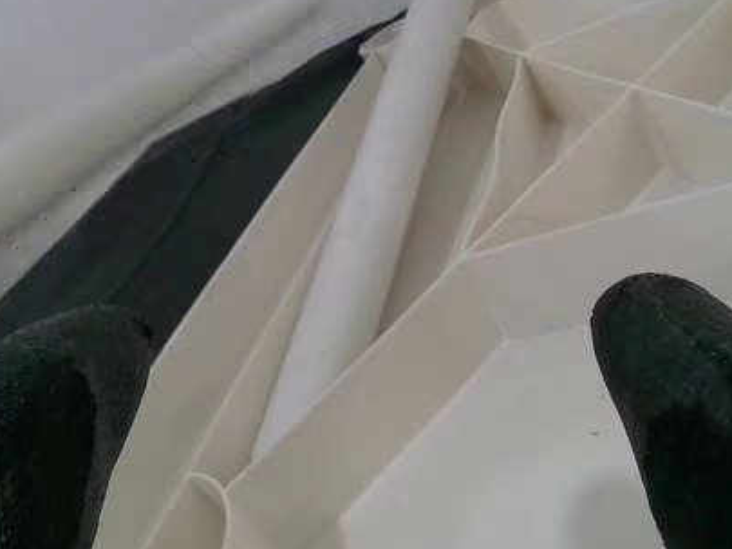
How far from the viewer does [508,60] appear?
0.343 metres

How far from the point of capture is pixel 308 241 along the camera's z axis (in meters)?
0.294

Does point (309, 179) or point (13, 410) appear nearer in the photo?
point (13, 410)

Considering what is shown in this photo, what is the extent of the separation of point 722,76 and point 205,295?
0.197 m

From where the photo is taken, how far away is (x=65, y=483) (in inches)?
2.91

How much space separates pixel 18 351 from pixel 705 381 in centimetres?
7.1

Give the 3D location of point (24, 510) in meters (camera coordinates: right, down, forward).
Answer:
(-0.031, 0.022, 0.066)

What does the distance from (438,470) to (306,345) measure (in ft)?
0.189

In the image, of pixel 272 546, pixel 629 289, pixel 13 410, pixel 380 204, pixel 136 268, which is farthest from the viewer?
pixel 136 268

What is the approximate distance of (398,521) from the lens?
182 millimetres

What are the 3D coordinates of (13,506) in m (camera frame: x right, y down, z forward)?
(-0.032, 0.021, 0.064)

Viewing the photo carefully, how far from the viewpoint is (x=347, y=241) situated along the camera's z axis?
255 mm

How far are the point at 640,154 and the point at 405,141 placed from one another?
88 mm

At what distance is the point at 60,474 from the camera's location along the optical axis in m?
0.072

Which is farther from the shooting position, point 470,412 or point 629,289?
point 470,412

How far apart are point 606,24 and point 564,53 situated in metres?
0.020

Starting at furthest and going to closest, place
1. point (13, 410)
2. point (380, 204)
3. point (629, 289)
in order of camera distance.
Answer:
point (380, 204) > point (629, 289) > point (13, 410)

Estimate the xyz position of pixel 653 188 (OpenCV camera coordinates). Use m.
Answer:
(0.093, -0.028, 0.245)

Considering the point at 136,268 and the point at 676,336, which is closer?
the point at 676,336

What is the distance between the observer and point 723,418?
7.4 cm

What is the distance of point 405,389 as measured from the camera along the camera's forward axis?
0.655ft

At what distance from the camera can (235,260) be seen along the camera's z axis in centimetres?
27.6
